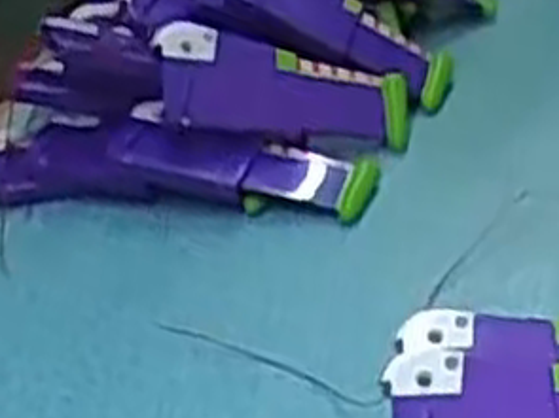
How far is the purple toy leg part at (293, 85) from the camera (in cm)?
63.1
